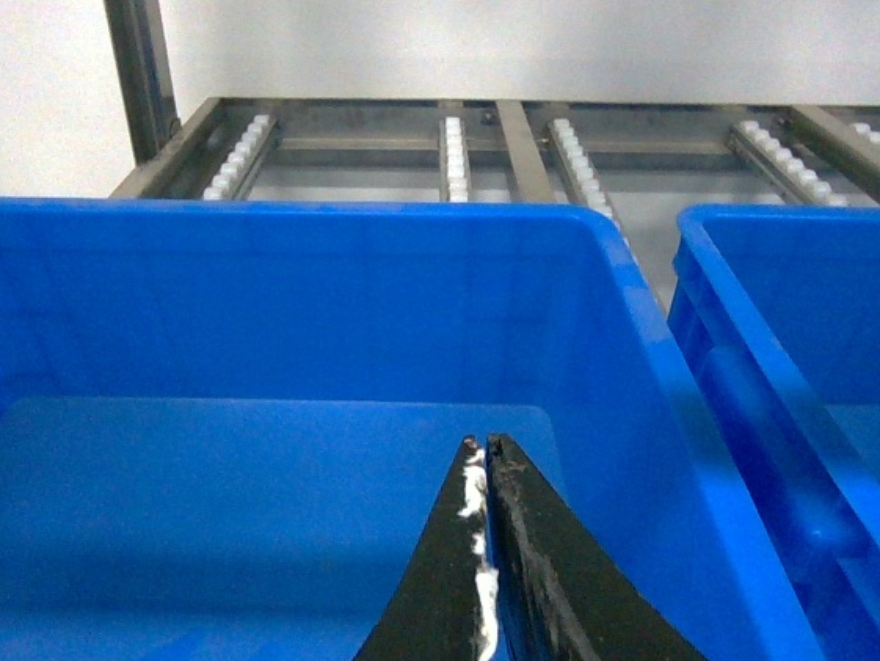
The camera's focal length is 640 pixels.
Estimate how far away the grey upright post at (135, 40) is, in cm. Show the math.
True size: about 6.5 cm
Opposite edges: (113, 45), (164, 36)
Apparent size = sqrt((164 - 113)^2 + (45 - 36)^2) = 52 px
Depth = focal length * true size / apparent size = 640 * 6.5 / 52 = 80.0 cm
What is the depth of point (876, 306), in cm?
42.2
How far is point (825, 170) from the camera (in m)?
0.921
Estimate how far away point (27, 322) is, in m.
0.422
